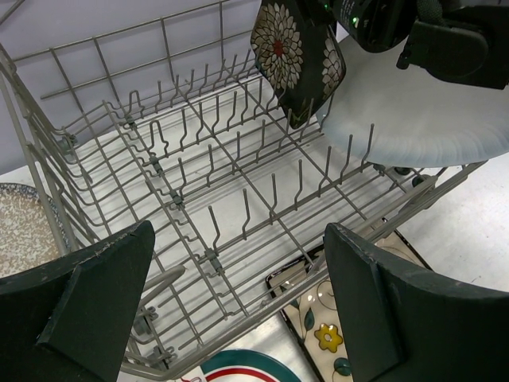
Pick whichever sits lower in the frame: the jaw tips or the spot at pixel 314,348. the spot at pixel 314,348
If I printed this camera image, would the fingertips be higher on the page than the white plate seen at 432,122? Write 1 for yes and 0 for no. 0
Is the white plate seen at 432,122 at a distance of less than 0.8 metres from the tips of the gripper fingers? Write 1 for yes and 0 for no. 1
